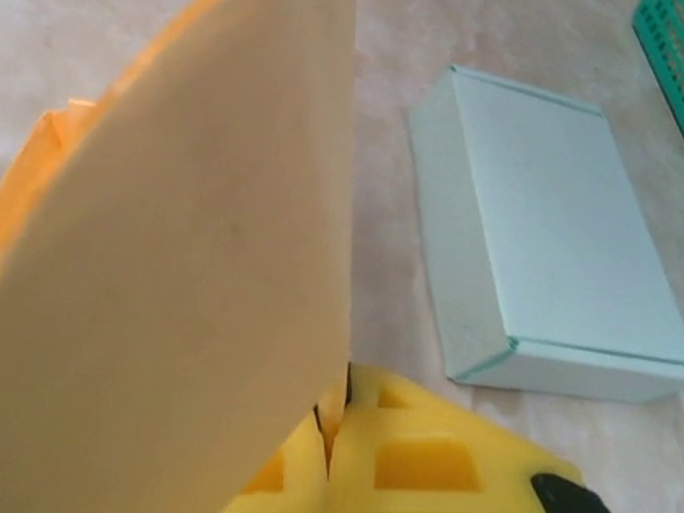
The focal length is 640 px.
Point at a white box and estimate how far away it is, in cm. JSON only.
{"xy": [552, 298], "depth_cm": 26.0}
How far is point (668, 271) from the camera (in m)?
0.367
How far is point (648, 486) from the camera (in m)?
0.277
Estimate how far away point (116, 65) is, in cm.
29.4
